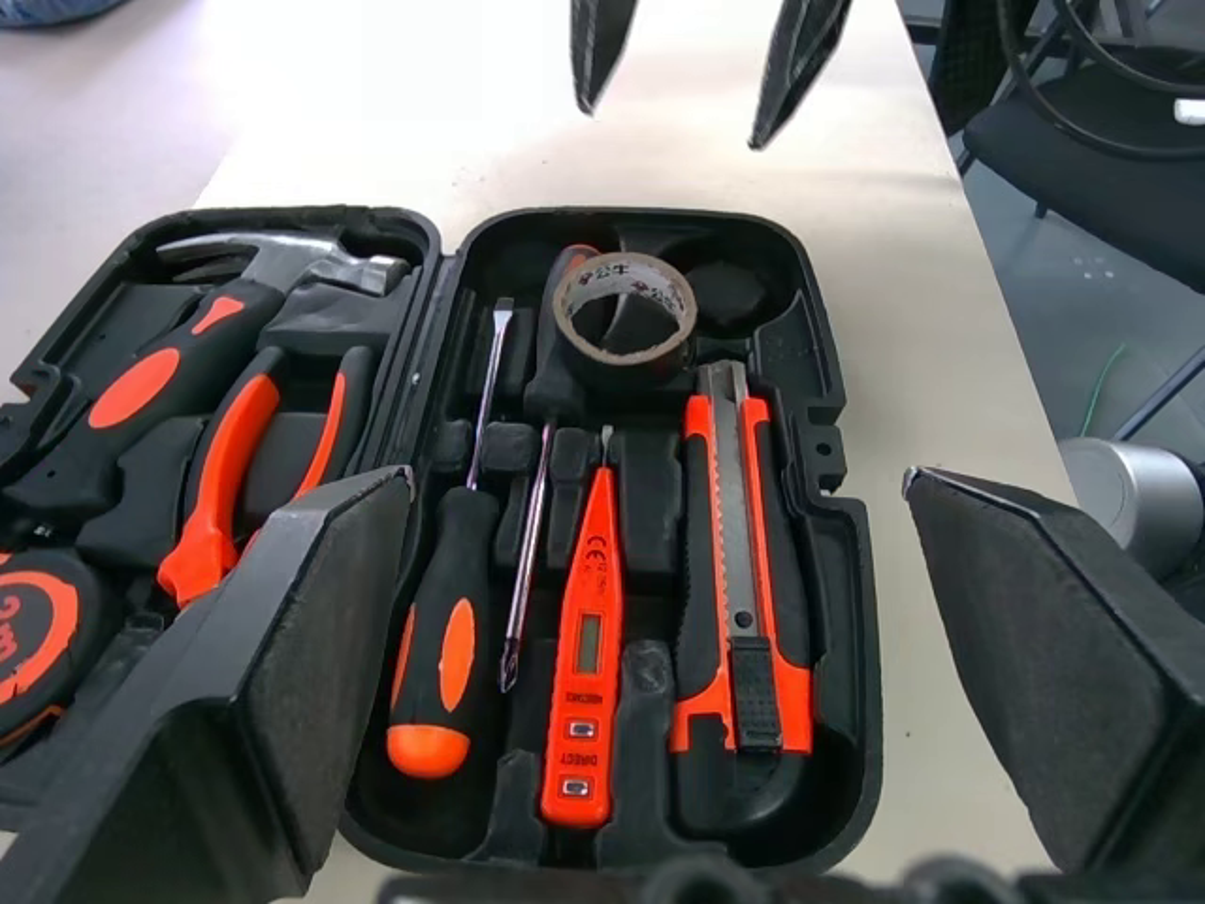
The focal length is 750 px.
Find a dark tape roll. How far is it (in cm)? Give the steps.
Pixel: (622, 274)
Endpoints: (558, 331), (698, 308)
Size in pixels = √((698 - 558)² + (331 - 308)²) = 142 px
Actual size ≈ 5.0 cm
Depth = focal length · actual size / size in pixels = 750 · 5.0 / 142 = 26.4 cm
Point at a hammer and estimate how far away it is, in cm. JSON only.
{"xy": [185, 368], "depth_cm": 26.6}
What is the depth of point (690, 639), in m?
0.21
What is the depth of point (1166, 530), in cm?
36.0
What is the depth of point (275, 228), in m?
0.32
